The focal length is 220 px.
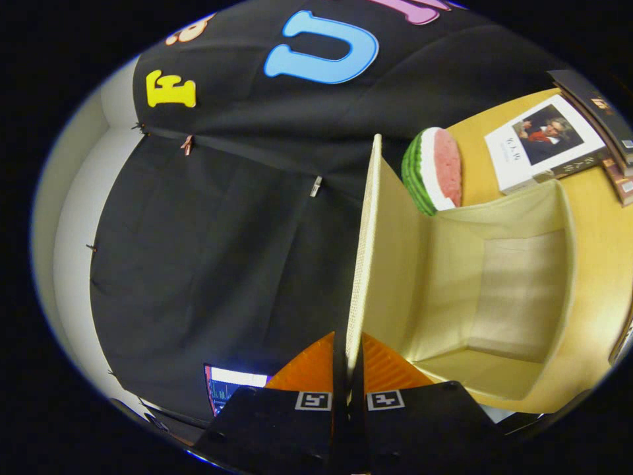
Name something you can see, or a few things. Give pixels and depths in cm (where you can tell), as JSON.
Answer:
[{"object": "white book", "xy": [544, 142]}, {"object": "box", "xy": [571, 264]}, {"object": "wooden table", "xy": [601, 218]}, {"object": "lit screen", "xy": [232, 383]}, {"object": "toy watermelon slice", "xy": [433, 170], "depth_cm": 41.1}]

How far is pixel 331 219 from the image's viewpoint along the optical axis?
108.6 cm

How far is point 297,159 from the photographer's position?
1.019m

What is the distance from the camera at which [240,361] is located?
825 millimetres

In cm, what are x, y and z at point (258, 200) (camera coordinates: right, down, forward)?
(-28.4, -20.1, 100.5)

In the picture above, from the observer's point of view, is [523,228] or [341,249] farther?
[341,249]

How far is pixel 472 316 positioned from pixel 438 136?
0.478 meters

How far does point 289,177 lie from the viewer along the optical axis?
106.6cm

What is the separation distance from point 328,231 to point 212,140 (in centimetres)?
83.1

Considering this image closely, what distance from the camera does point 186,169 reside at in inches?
36.58

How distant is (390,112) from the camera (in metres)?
0.621

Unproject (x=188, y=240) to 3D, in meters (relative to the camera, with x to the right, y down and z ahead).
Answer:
(-0.599, 0.009, 0.885)

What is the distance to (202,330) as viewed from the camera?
32.02 inches

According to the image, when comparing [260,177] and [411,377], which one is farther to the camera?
[260,177]

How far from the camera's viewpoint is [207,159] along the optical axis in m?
0.962

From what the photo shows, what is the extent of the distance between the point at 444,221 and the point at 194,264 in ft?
3.176

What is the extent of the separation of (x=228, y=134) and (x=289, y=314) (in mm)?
1038

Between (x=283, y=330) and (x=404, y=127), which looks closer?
(x=404, y=127)
